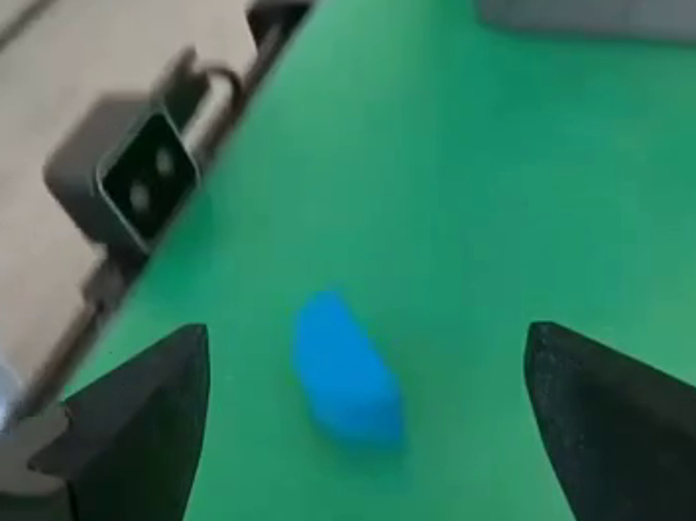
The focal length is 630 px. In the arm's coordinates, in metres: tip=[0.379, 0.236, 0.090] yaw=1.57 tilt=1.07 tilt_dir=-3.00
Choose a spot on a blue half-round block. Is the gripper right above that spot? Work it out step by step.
Blue half-round block: at (350, 386)
Where the gripper would land: (419, 504)
Gap right in the picture ~ -0.013 m
Gap up in the picture ~ 0.023 m
Picture right, in the arm's axes = (cos(yaw), sin(yaw)) = (cos(1.57), sin(1.57)) = (0.001, 1.000)
Picture up, in the arm's axes = (-sin(yaw), cos(yaw)) = (-1.000, 0.001)
Move = gap right * picture right + gap up * picture up = -0.013 * (0.001, 1.000) + 0.023 * (-1.000, 0.001) = (-0.023, -0.013) m
New position = tip + move = (0.379, 0.236) + (-0.023, -0.013) = (0.356, 0.223) m
Length of the move = sqrt((-0.023)**2 + (-0.013)**2) = 0.026 m
Lined up (within 0.02 m)? 0.026 >= 0.02, so no
